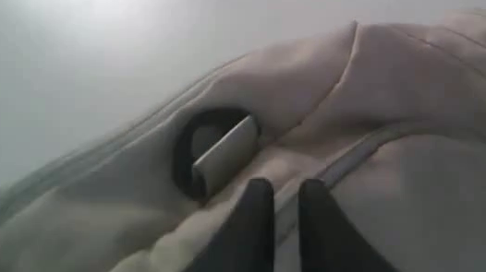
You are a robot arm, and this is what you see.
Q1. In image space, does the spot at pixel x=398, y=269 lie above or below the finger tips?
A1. below

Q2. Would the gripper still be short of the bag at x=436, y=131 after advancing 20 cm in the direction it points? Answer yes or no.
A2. no

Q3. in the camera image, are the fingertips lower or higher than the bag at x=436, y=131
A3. lower

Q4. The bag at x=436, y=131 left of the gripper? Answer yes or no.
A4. no

